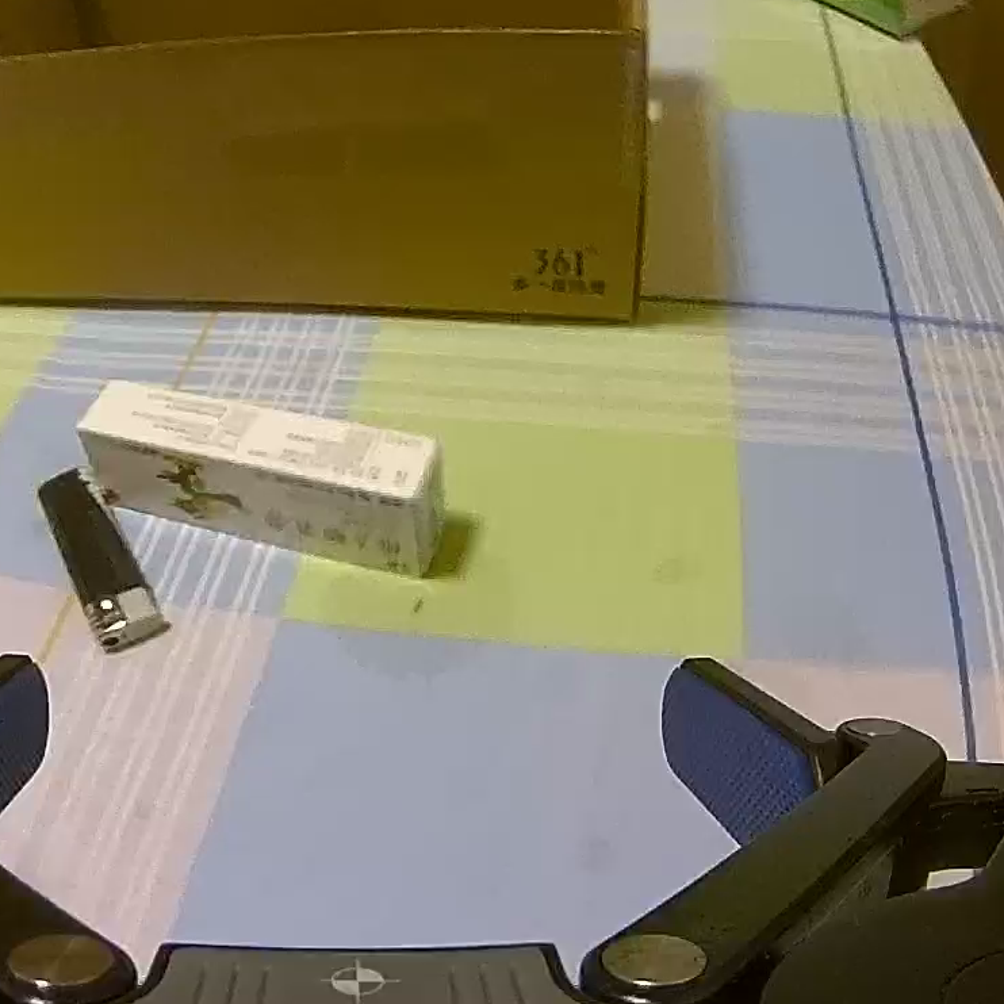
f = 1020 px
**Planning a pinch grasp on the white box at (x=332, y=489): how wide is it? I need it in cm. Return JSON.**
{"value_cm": 4.5}

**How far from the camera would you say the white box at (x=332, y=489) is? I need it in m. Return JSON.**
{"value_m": 0.312}

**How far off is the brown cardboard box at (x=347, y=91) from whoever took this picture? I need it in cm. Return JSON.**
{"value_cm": 34.7}

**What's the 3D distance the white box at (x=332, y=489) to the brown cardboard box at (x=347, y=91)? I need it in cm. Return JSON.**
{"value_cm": 14.2}

